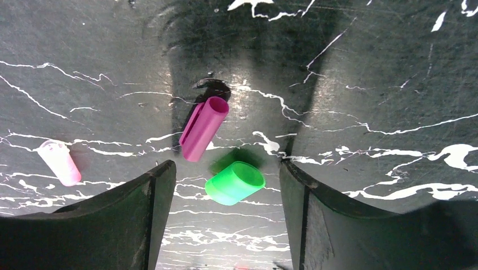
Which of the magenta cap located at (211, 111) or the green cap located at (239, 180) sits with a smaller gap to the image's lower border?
the green cap

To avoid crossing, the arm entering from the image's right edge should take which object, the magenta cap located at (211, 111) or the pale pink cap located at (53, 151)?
the magenta cap

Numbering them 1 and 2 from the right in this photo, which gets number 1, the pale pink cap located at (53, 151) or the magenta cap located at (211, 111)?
the magenta cap

